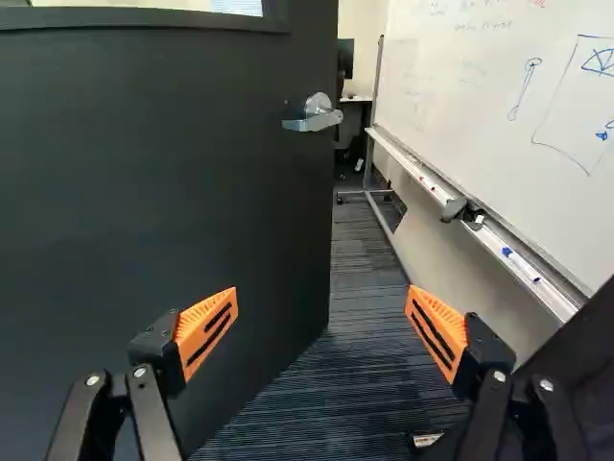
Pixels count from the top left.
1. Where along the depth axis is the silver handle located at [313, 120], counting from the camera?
49.3 centimeters
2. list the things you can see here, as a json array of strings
["door", "door handle", "whiteboard", "markers", "carpet", "gripper fingers"]
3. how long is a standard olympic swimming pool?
50 metres
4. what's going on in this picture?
a gripper with two orange-tipped fingers is in front of a partly open dark door, with a whiteboard on the right and dark striped carpet below.
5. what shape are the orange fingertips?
tapered wedges with slots
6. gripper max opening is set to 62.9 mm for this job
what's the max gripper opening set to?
the max gripper opening is set to 62.9 mm.
